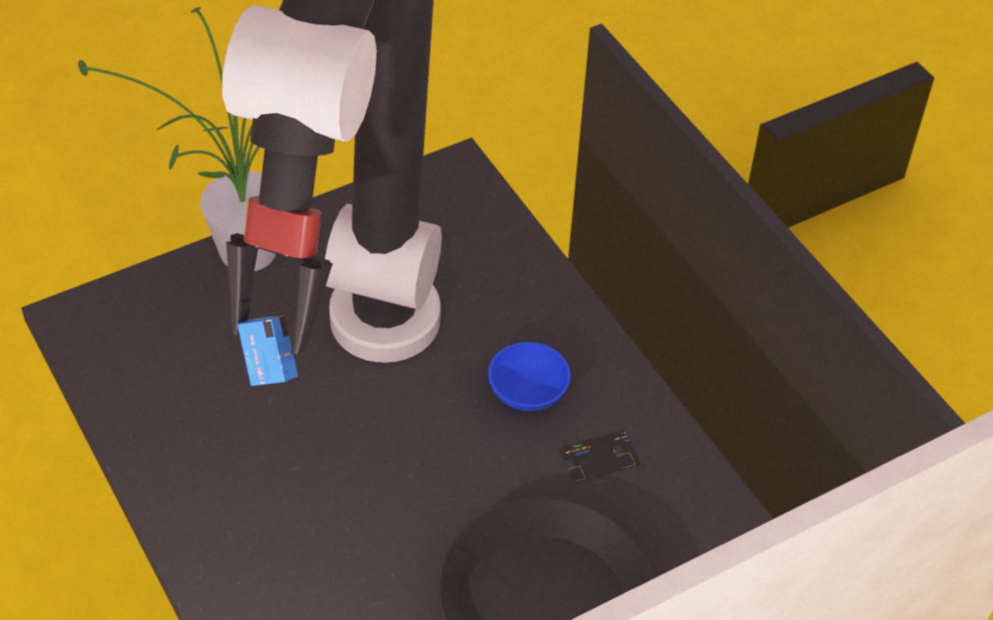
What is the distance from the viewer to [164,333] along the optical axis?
218.5 cm

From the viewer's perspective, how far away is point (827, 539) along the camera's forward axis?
53.34 inches

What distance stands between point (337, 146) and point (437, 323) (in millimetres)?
1343

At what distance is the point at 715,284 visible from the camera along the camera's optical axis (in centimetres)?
236.6

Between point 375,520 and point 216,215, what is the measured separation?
1.497ft

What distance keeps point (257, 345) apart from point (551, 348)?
1.731ft

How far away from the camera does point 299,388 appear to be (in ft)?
7.01

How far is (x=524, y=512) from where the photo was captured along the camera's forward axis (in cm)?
199.1

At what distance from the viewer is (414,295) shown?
206.9 centimetres

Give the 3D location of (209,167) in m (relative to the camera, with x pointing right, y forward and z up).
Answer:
(-0.565, 3.409, 0.280)

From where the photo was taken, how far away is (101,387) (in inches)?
83.75

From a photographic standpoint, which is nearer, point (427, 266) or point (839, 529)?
point (839, 529)

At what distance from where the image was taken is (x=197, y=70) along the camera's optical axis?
3.59m

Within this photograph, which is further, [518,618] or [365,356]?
[365,356]

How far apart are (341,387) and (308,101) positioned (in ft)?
2.01

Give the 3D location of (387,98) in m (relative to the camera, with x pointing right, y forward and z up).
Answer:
(-0.121, 1.919, 0.235)

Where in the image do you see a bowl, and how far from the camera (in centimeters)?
(529, 376), 215.4 centimeters
